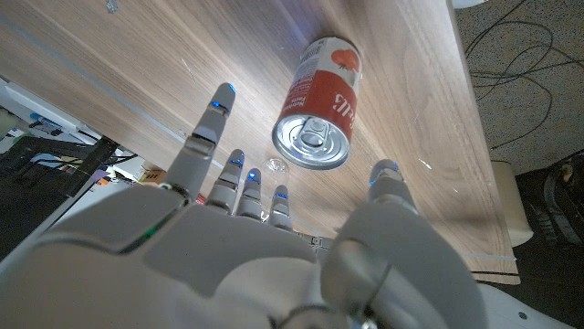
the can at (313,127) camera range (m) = 0.161
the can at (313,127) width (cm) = 5.8
